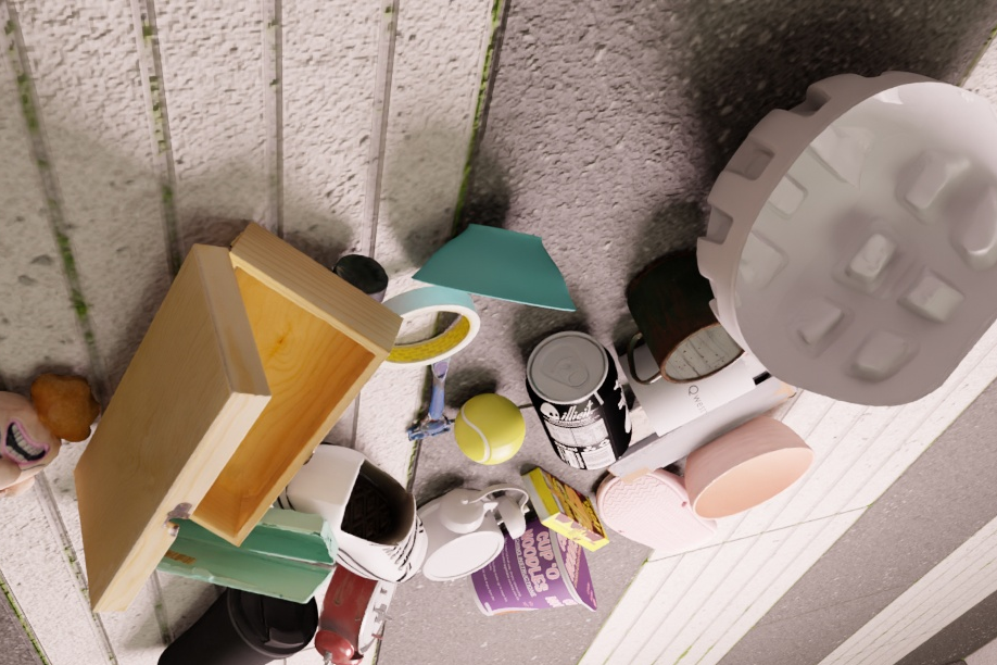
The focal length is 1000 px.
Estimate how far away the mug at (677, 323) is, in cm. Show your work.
Edges: (650, 261), (706, 376)
Physical span across the line of sight ≈ 11.0 cm
Span in the image = √((706 − 650)² + (376 − 261)²) = 128 px
Depth = focal length × physical span ÷ span in the image = 1000 × 11.0 ÷ 128 = 85.9 cm
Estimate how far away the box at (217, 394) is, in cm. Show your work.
Edges: (318, 261), (89, 603)
Physical span across the line of sight ≈ 28.6 cm
Span in the image = √((318 − 89)² + (603 − 261)²) = 412 px
Depth = focal length × physical span ÷ span in the image = 1000 × 28.6 ÷ 412 = 69.4 cm
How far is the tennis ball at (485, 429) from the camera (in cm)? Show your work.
Edges: (453, 429), (526, 429)
Physical span across the line of sight ≈ 6.7 cm
Span in the image = 526 − 453 = 73 px
Depth = focal length × physical span ÷ span in the image = 1000 × 6.7 ÷ 73 = 91.8 cm
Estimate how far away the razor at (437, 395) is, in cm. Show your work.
Edges: (448, 360), (421, 440)
Physical span across the line of sight ≈ 7.5 cm
Span in the image = √((448 − 421)² + (440 − 360)²) = 84 px
Depth = focal length × physical span ÷ span in the image = 1000 × 7.5 ÷ 84 = 89.3 cm
